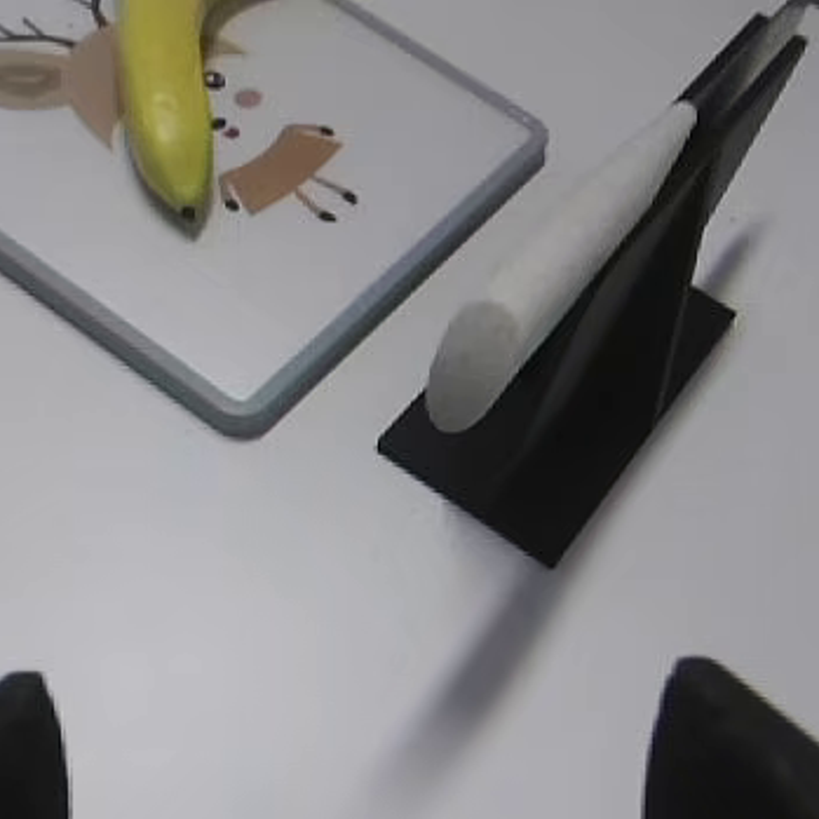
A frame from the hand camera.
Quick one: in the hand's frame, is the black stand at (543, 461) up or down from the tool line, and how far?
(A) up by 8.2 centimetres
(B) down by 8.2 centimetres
B
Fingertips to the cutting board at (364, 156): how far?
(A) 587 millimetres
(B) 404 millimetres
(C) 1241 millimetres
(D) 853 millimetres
B
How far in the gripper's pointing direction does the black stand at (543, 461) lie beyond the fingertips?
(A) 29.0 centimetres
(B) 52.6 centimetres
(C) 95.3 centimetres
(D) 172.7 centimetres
A
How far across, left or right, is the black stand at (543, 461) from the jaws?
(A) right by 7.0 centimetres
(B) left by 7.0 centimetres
A
